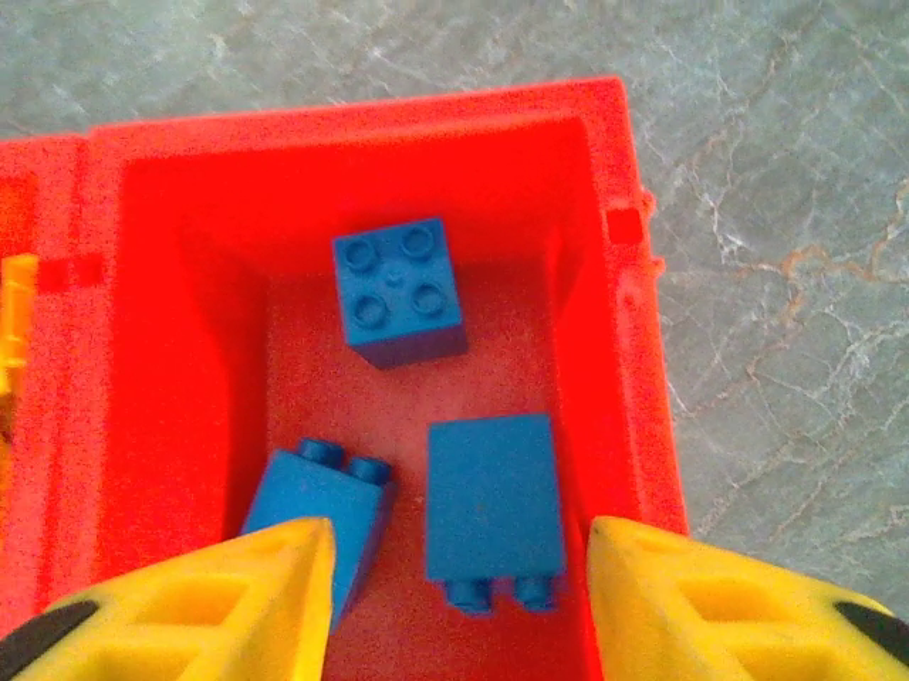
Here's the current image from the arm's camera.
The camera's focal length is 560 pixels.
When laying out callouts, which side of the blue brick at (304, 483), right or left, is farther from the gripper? left
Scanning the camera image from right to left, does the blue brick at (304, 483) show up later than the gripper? yes
